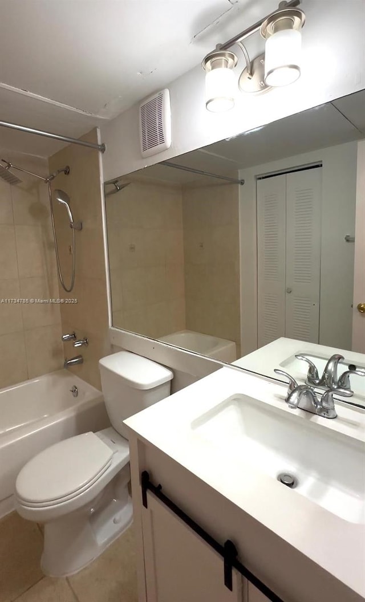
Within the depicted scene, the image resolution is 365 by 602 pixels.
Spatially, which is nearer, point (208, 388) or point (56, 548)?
point (208, 388)

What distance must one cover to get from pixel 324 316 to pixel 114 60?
1.28m

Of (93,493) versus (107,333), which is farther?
(107,333)

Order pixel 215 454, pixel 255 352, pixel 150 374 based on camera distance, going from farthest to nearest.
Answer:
1. pixel 150 374
2. pixel 255 352
3. pixel 215 454

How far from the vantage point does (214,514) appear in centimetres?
70

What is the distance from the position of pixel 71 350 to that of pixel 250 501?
2128mm

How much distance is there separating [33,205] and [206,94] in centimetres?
174

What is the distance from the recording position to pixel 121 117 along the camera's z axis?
5.22 ft

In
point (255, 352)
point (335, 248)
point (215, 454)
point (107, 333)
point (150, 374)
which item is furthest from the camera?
point (107, 333)

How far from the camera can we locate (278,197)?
45.2 inches

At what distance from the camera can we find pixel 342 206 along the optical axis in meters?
0.99

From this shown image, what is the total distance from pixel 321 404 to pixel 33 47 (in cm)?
159

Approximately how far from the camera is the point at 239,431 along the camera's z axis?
100 cm

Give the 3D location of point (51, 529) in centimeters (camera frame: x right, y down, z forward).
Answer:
(-60, 105, 135)

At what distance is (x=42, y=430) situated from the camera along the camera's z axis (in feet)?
5.74

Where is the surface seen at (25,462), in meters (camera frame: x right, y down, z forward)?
(-0.91, 0.94, 1.70)

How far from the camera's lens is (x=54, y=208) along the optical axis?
2285 millimetres

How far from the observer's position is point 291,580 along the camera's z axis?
56 centimetres

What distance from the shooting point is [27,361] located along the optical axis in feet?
7.68

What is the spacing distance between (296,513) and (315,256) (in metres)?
0.80

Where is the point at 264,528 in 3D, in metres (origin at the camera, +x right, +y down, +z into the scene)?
(0.16, 0.44, 0.56)

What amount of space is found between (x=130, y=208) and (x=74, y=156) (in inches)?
24.1

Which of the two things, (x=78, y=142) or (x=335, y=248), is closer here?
(x=335, y=248)
